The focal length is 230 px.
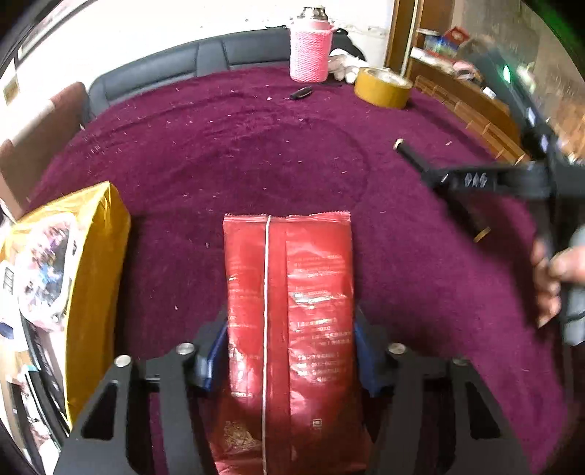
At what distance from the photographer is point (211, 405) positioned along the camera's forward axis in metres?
0.094

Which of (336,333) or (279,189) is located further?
(279,189)

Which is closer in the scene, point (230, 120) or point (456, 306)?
point (456, 306)

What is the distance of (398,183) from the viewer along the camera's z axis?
7.63 inches

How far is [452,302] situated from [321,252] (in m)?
0.108

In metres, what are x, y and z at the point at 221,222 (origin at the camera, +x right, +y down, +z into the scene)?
(-0.052, -0.017, 0.159)

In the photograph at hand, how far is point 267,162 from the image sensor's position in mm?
201

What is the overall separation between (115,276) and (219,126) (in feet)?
0.703

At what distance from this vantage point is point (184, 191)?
17.8cm

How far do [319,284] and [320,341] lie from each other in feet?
0.088

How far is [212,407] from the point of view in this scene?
93 mm

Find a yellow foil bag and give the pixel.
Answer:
(91, 274)

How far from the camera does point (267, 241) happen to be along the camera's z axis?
11.7 centimetres

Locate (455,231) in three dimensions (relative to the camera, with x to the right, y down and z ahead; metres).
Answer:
(0.149, -0.013, 0.165)

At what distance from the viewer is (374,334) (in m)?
0.086

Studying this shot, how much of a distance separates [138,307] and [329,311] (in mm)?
120

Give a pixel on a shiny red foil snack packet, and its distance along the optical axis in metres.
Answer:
(289,322), 0.095 metres

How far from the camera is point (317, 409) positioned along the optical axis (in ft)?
0.240

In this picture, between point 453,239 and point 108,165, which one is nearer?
point 453,239
